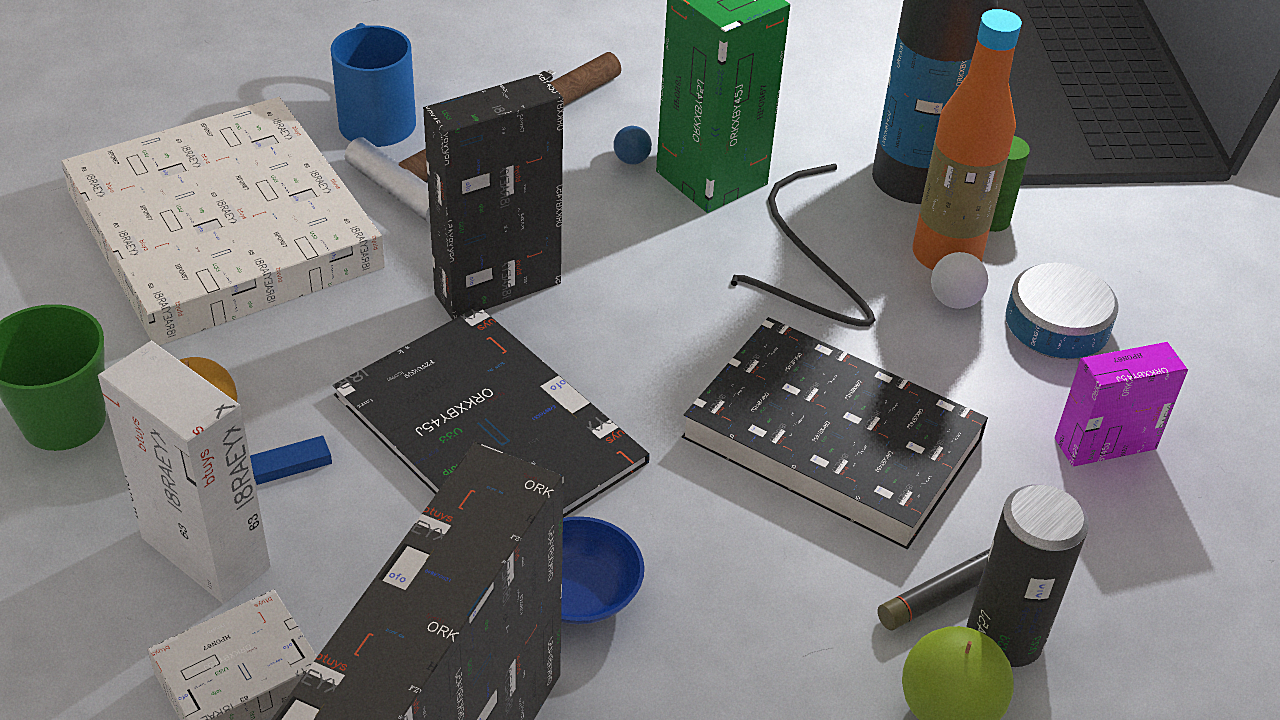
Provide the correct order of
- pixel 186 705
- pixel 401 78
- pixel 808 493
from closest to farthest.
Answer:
pixel 186 705
pixel 808 493
pixel 401 78

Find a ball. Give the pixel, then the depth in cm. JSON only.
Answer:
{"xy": [632, 145], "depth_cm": 143.6}

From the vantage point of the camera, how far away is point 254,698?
102.0 centimetres

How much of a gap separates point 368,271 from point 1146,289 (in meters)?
0.65

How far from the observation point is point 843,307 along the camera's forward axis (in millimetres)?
1340

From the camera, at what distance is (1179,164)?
1476 mm

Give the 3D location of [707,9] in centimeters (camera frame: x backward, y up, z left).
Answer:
(-130.5, 28.0, -5.4)

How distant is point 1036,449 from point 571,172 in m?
0.48

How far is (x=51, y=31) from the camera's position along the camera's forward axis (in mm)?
1567

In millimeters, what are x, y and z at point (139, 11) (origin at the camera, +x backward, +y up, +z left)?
(-1597, 341, 490)

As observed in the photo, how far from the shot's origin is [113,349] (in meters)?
1.27

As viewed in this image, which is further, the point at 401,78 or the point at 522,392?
the point at 401,78

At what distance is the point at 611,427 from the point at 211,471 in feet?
1.04

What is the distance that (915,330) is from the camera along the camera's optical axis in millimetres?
1324

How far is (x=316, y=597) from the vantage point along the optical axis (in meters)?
1.11

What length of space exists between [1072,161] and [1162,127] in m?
0.11

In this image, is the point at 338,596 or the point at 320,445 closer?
the point at 338,596

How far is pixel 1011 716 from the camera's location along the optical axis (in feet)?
3.50

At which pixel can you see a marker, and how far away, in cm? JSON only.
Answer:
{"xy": [932, 592], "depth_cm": 111.4}
